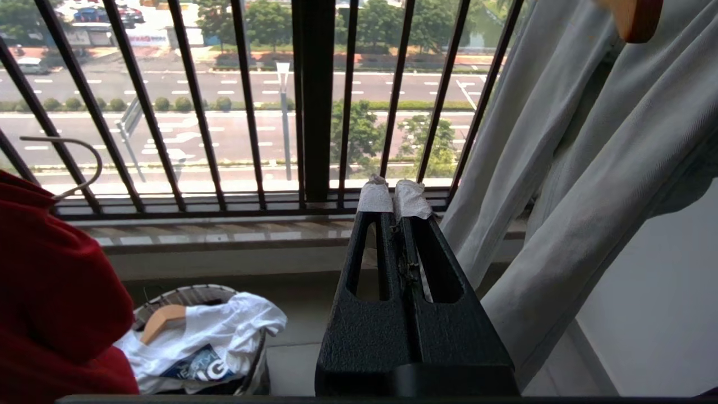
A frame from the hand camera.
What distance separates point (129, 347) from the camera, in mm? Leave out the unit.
756
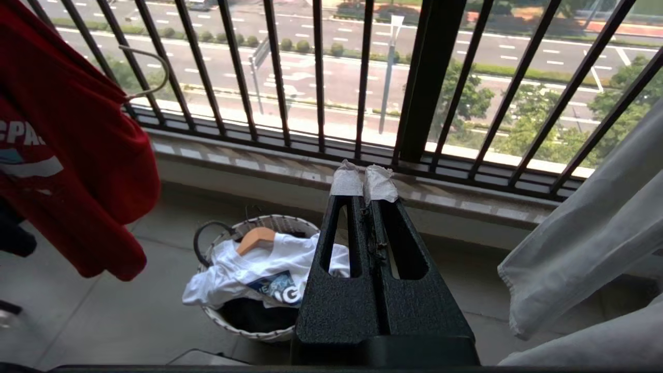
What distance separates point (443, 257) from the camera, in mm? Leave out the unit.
1194
